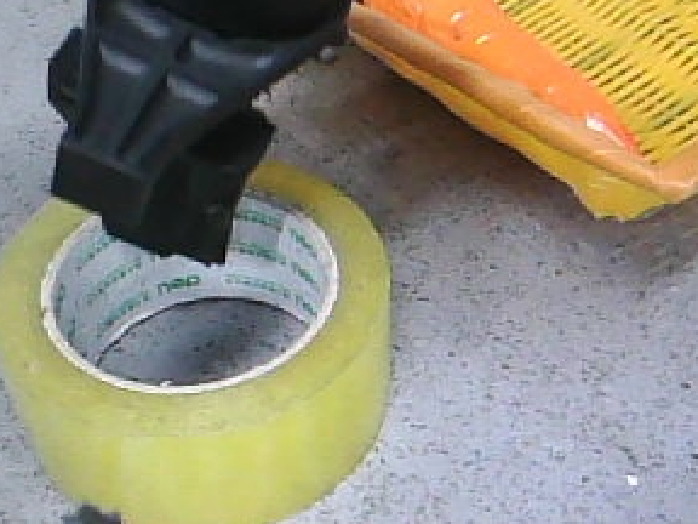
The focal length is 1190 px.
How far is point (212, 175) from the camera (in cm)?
29.4
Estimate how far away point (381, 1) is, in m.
0.456
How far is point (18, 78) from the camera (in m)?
0.470
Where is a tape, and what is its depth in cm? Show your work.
Pixel: (238, 452)
Edge pixels: (11, 391), (388, 323)
Apparent size = √((388 - 11)² + (391 - 323)²) = 383 px
Physical size ≈ 10.1 cm
Depth = focal length × physical size / apparent size = 1190 × 10.1 / 383 = 31.4 cm
